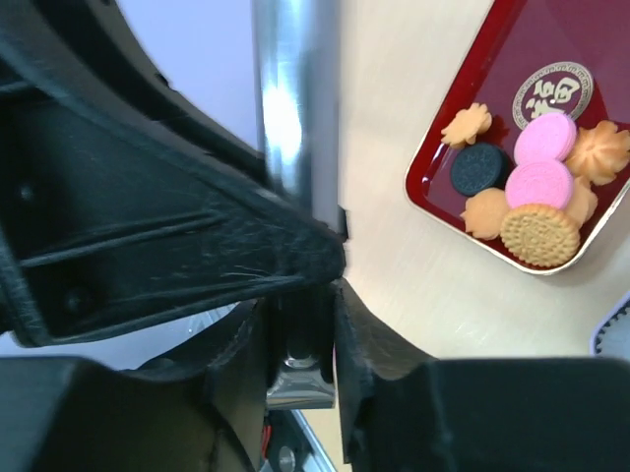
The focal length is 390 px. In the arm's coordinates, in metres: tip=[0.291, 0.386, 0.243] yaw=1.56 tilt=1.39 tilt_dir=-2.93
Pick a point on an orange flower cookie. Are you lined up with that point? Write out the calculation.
Orange flower cookie: at (471, 122)
Spot straight below the gripper: (303, 288)
Error right in the image ≈ -0.001 m
Error up in the image ≈ 0.173 m
Image right, in the arm's axes = (cos(yaw), sin(yaw)) = (cos(1.56), sin(1.56)) = (0.011, 1.000)
Image up, in the arm's axes = (-sin(yaw), cos(yaw)) = (-1.000, 0.011)
Move = error right × image right + error up × image up = -0.001 × (0.011, 1.000) + 0.173 × (-1.000, 0.011) = (-0.173, 0.001) m
Target = tip + move = (0.291, 0.386) + (-0.173, 0.001) = (0.118, 0.387) m
Distance to move = √((-0.173)² + 0.001²) = 0.173 m
Lined up (within 0.02 m)? 0.173 ≥ 0.02, so no
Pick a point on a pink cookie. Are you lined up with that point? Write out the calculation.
Pink cookie: at (543, 182)
Spot straight below the gripper: (303, 288)
Error right in the image ≈ 0.039 m
Error up in the image ≈ 0.094 m
Image right, in the arm's axes = (cos(yaw), sin(yaw)) = (cos(1.56), sin(1.56)) = (0.011, 1.000)
Image up, in the arm's axes = (-sin(yaw), cos(yaw)) = (-1.000, 0.011)
Move = error right × image right + error up × image up = 0.039 × (0.011, 1.000) + 0.094 × (-1.000, 0.011) = (-0.094, 0.040) m
Target = tip + move = (0.291, 0.386) + (-0.094, 0.040) = (0.197, 0.426) m
Distance to move = √((-0.094)² + 0.040²) = 0.102 m
Lined up (within 0.02 m)? 0.102 ≥ 0.02, so no
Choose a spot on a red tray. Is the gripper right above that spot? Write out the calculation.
Red tray: at (530, 41)
Spot straight below the gripper: (303, 288)
Error right in the image ≈ 0.054 m
Error up in the image ≈ 0.227 m
Image right, in the arm's axes = (cos(yaw), sin(yaw)) = (cos(1.56), sin(1.56)) = (0.011, 1.000)
Image up, in the arm's axes = (-sin(yaw), cos(yaw)) = (-1.000, 0.011)
Move = error right × image right + error up × image up = 0.054 × (0.011, 1.000) + 0.227 × (-1.000, 0.011) = (-0.226, 0.056) m
Target = tip + move = (0.291, 0.386) + (-0.226, 0.056) = (0.065, 0.442) m
Distance to move = √((-0.226)² + 0.056²) = 0.233 m
Lined up (within 0.02 m)? 0.233 ≥ 0.02, so no
